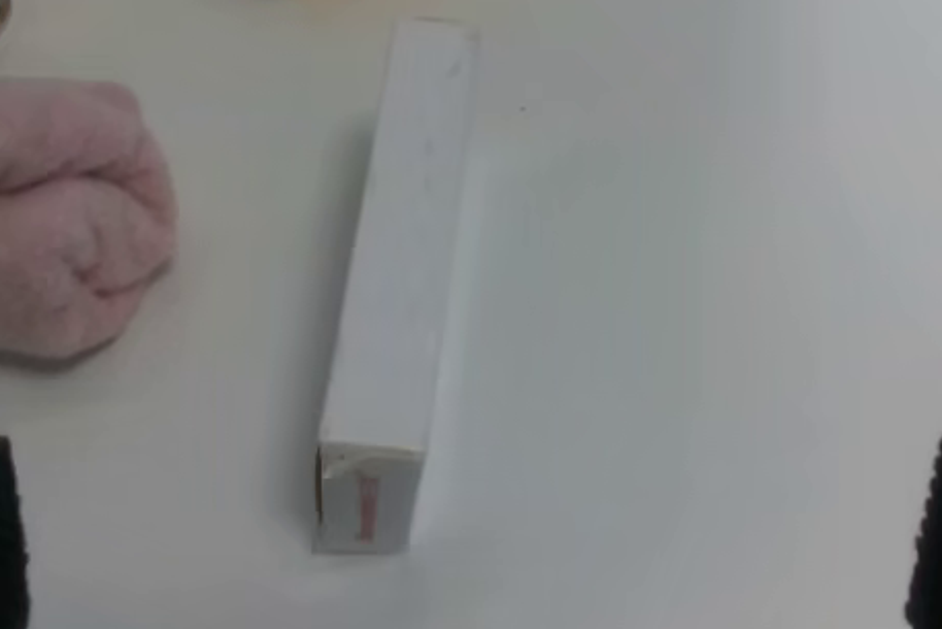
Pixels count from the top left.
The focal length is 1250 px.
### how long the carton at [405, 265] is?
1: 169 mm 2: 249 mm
1

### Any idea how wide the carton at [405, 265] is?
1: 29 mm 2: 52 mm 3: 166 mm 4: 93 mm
1

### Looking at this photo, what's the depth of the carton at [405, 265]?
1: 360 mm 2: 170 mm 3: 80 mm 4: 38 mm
1

